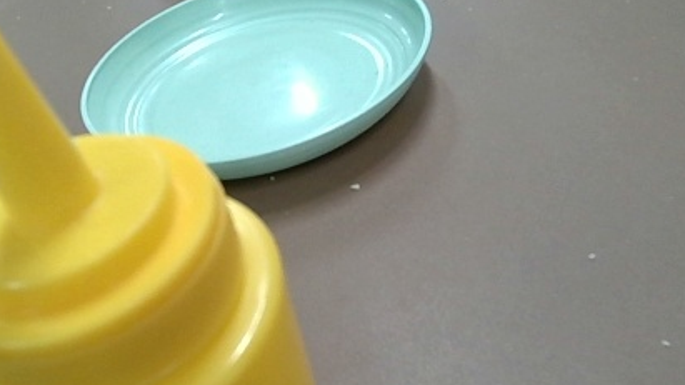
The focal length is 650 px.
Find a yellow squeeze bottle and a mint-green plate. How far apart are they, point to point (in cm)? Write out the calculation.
Yellow squeeze bottle: pixel (105, 295), depth ≈ 6.8 cm
Mint-green plate: pixel (265, 70), depth ≈ 38.1 cm
Difference in the image plane ≈ 11.1 cm
Depth difference = 38.1 - 6.8 = 31.3 cm
Distance = √(difference in the image plane² + depth difference²) = √(11.1² + 31.3²) = 33.2 cm
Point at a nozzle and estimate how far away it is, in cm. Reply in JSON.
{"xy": [35, 167], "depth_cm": 6.9}
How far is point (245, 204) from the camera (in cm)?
30.8
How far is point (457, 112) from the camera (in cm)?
32.2
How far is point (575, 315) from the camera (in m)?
0.226
